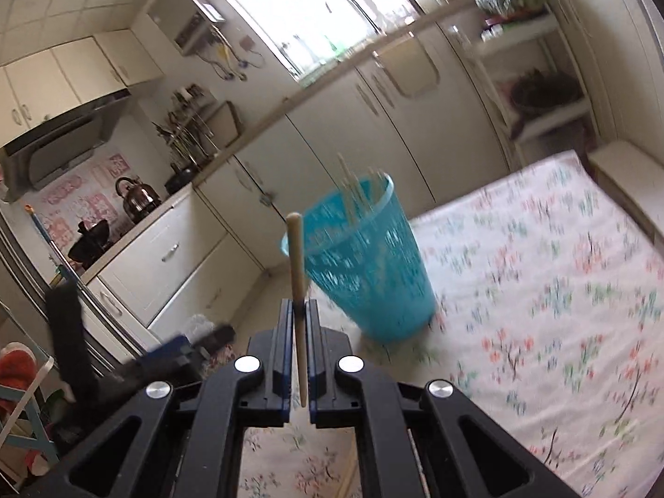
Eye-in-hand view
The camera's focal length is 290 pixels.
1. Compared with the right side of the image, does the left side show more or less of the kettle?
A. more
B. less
A
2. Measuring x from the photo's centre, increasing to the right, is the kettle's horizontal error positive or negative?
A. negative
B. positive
A
